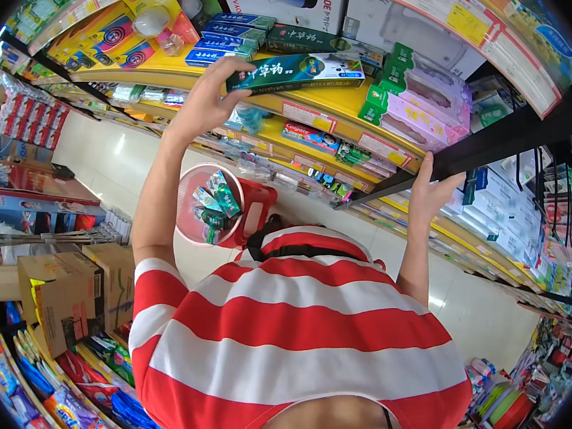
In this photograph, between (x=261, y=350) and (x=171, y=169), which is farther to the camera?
(x=171, y=169)

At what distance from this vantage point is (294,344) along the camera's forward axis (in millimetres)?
179

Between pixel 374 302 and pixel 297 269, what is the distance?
11.8 cm

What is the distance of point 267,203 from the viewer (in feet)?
4.013

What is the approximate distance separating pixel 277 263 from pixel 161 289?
0.559ft

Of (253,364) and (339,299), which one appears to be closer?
(253,364)

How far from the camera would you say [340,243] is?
1.420 feet

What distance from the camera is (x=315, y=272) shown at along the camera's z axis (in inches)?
11.86

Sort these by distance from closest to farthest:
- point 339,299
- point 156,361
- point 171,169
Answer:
point 156,361 < point 339,299 < point 171,169

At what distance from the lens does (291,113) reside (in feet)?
1.125

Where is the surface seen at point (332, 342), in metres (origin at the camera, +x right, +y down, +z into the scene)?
(0.045, 0.123, 0.182)

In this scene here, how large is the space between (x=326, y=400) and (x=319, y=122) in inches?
14.45

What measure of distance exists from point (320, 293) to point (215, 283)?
14.0cm

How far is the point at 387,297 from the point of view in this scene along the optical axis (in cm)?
24.9

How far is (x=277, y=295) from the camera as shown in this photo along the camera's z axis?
0.245 metres

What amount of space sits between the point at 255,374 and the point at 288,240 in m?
0.299

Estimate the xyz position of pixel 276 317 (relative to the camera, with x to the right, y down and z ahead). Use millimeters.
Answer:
(-10, 108, 212)

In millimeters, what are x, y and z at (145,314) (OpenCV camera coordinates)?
(-152, 109, 184)

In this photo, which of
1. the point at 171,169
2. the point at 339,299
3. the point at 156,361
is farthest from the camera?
the point at 171,169

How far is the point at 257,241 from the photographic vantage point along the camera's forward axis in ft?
1.538

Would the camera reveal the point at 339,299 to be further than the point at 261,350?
Yes

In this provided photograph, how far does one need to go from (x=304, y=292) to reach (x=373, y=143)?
0.252m

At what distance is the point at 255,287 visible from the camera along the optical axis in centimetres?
25.7
